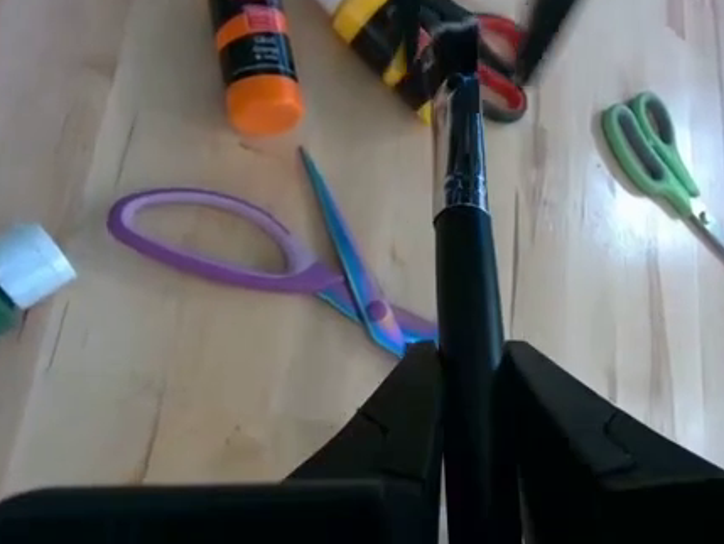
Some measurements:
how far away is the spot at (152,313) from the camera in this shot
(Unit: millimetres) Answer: 242 mm.
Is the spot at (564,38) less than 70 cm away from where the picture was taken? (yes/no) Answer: Yes.
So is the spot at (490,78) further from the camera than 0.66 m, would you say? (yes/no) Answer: No.
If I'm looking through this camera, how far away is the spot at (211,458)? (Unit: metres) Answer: 0.239 m.
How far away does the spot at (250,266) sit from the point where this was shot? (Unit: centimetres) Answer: 26.2 cm.
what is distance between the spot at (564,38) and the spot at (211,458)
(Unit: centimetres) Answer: 35.1 cm.
